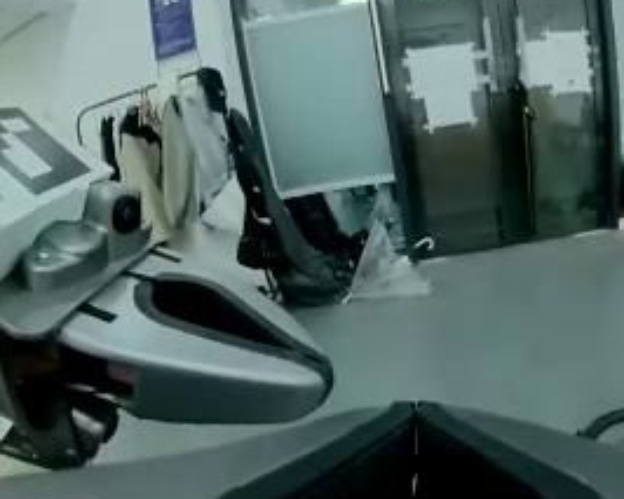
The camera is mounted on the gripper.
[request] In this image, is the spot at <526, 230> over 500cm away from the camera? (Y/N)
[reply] N
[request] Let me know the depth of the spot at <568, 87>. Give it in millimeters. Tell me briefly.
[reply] The distance from the camera to the spot at <568, 87> is 1896mm.
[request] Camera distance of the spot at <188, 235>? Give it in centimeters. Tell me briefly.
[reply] Relative to the camera, the spot at <188, 235> sits at a depth of 209.1cm.
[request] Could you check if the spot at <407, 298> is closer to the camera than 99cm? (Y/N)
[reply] N
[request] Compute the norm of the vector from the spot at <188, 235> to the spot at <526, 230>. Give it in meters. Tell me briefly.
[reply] The vector from the spot at <188, 235> to the spot at <526, 230> has a length of 2.336m.
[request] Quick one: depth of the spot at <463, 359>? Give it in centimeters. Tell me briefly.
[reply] Measured from the camera, the spot at <463, 359> is 148.4cm away.
